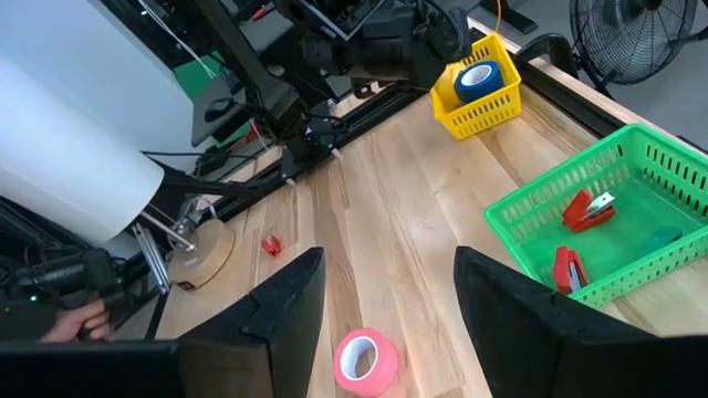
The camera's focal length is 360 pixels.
Q: Which lies nearer to the arm's fingertips, the green basket seen at (637, 166) or the blue roll seen at (480, 81)?
A. the blue roll
B. the green basket
A: B.
